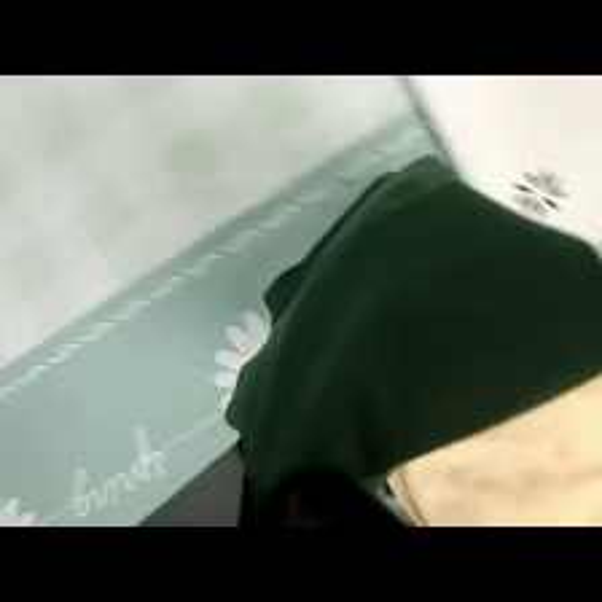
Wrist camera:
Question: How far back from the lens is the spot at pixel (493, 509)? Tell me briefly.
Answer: It's roughly 46.6 cm from the lens.

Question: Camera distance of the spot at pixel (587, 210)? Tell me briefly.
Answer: The camera is 46.8 cm from the spot at pixel (587, 210).

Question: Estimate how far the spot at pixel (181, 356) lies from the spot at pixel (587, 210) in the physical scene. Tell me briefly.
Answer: It comes to 33.9 cm.

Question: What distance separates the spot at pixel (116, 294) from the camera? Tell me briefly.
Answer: It's roughly 53.2 cm from the lens.

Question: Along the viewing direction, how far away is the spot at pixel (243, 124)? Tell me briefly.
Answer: Close to 50.5 cm.

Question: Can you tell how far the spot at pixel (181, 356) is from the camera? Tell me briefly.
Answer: It's roughly 52.6 cm from the lens.

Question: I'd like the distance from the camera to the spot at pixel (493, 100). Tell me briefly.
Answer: It's roughly 47.5 cm from the lens.

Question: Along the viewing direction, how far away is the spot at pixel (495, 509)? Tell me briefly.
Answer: The depth is 46.6 cm.

